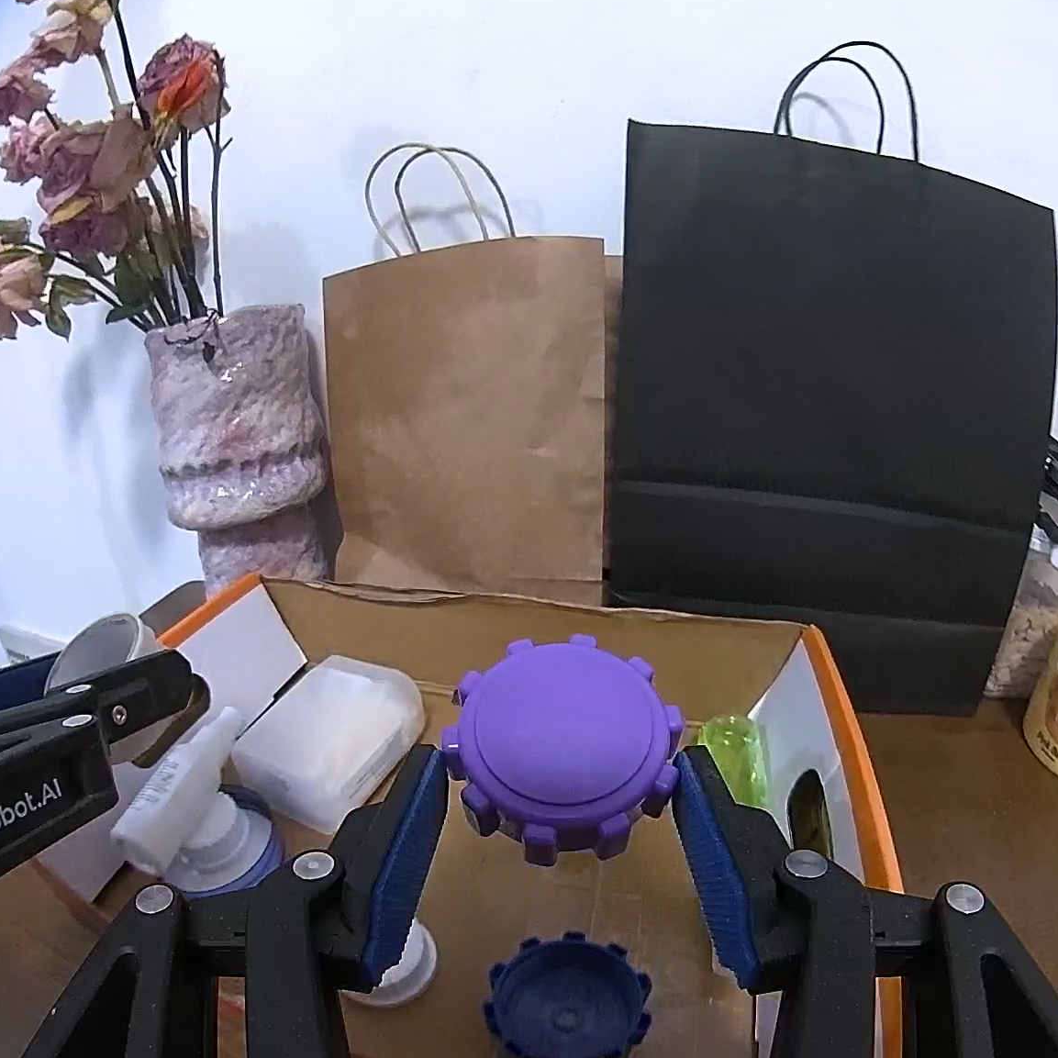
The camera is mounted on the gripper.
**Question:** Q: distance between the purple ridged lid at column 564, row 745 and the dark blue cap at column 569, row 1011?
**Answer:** approx. 11.0 centimetres

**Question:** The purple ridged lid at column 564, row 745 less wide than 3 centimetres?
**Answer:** nope

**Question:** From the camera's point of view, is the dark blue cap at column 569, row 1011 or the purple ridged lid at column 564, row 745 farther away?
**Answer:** the dark blue cap

